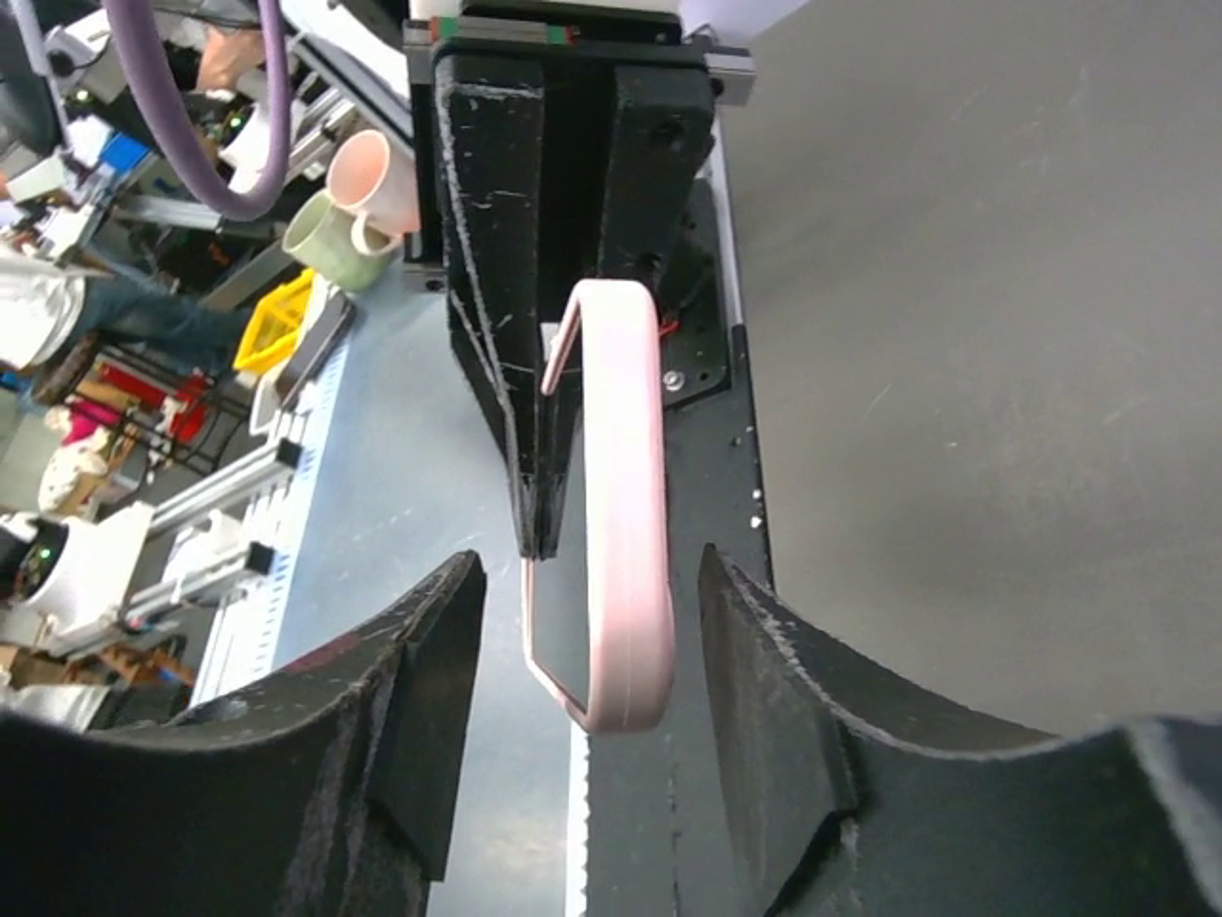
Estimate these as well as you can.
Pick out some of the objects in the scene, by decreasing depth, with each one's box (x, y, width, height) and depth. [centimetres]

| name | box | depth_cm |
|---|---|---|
| yellow plastic container | [233, 269, 82, 107] | 277.5 |
| pink mug | [327, 130, 93, 126] | 81.5 |
| green mug | [283, 191, 118, 101] | 80.1 |

